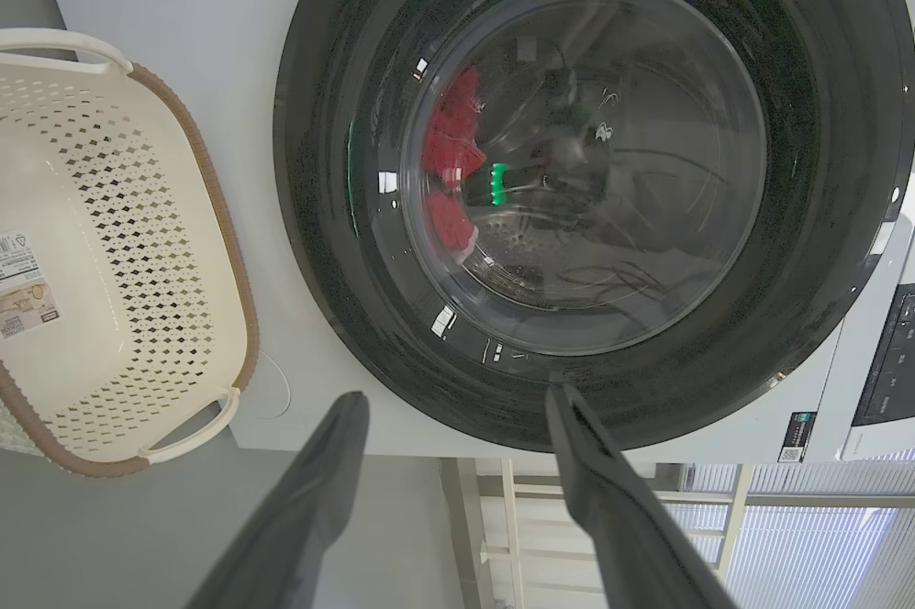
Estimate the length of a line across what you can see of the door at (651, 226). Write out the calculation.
Physical size ≈ 43.0 cm
Edges: (289, 226), (880, 226)
Size in pixels = 880 - 289 = 591 px
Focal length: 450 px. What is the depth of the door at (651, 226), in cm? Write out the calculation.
Depth = focal length × physical size / size in pixels = 450 × 43.0 / 591 = 32.7 cm
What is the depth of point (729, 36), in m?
0.288
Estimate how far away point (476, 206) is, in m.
0.438
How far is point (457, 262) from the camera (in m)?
0.440
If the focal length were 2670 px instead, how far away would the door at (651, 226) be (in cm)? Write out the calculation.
Depth = focal length × physical size / size in pixels = 2670 × 43.0 / 591 = 194.3 cm
